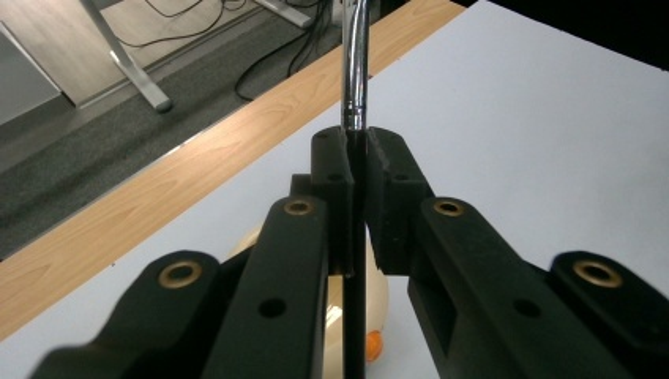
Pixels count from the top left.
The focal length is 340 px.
Q: I'm wondering how far the cup at (381,297) is from the utensil at (355,71). (in inches)
A: 4.9
Q: Guess how far the utensil at (355,71) is from the lens. (in inches)
A: 4.6
Q: What depth does the camera see the cup at (381,297) at? (in inches)
A: 7.4
